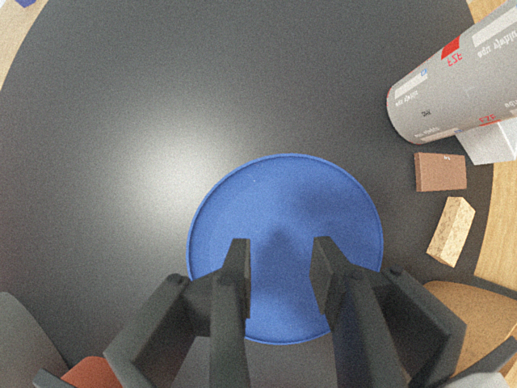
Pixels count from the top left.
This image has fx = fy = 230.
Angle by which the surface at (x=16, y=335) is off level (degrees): 87°
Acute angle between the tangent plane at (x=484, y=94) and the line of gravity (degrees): 0°
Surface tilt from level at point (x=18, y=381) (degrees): 89°
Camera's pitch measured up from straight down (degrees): 1°
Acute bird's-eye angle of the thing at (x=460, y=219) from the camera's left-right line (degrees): 61°
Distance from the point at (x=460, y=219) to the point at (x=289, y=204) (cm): 14.6 cm
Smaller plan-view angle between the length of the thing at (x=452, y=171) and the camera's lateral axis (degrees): 3°
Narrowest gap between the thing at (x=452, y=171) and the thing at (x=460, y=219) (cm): 0.6 cm
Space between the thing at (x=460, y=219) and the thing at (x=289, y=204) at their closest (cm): 5.4 cm
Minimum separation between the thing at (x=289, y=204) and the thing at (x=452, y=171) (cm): 4.6 cm
